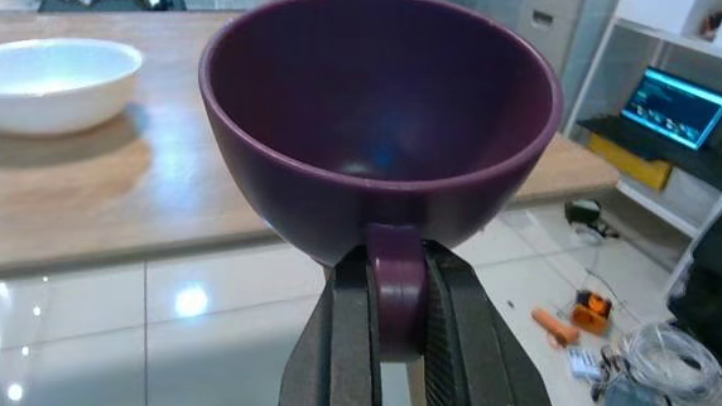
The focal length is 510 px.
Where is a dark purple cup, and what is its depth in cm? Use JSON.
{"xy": [380, 120], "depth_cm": 18.1}
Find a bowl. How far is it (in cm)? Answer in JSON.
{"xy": [38, 76], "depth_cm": 49.3}
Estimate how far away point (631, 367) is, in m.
1.065
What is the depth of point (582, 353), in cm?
110.6
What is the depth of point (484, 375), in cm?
7.0
